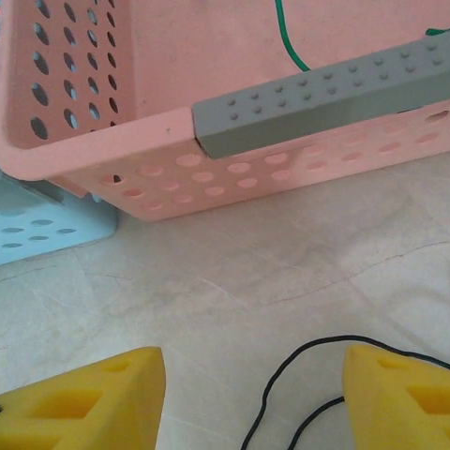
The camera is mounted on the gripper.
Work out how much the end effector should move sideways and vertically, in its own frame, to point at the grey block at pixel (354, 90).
2.5 cm to the right, 6.3 cm up.
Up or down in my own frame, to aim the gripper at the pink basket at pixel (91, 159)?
Up.
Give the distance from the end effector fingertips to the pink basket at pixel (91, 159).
Approx. 7.0 cm.
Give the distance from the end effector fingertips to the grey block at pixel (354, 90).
Approx. 7.3 cm.
